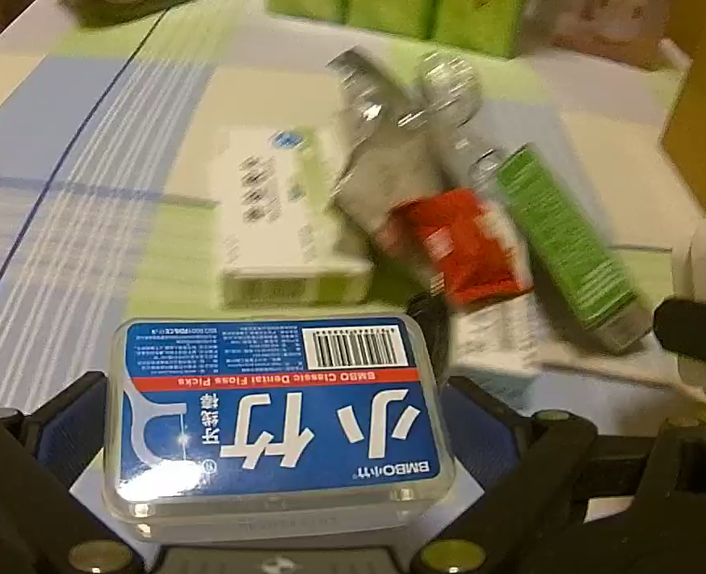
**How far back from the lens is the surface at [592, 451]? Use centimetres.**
9.0

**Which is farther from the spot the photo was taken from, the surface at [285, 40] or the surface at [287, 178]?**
surface at [285, 40]

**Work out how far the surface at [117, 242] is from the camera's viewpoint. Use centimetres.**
30.1

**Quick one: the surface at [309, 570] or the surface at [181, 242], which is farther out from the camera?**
surface at [181, 242]

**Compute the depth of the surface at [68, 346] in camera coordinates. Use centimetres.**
25.0

